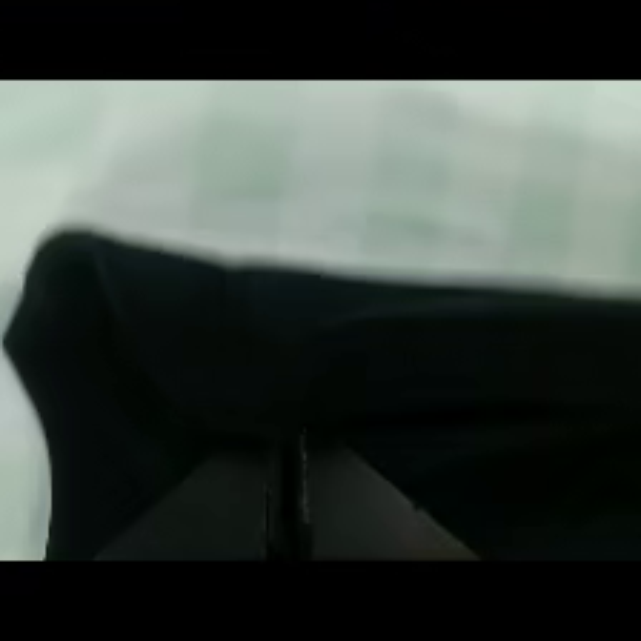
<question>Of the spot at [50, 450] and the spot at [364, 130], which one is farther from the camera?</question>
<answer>spot at [364, 130]</answer>
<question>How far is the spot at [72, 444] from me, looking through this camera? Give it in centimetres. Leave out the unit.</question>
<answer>26.3</answer>
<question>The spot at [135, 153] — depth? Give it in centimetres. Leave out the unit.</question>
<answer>26.7</answer>
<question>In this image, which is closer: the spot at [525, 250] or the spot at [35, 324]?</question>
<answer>spot at [35, 324]</answer>
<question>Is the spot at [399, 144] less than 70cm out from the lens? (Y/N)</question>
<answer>Y</answer>
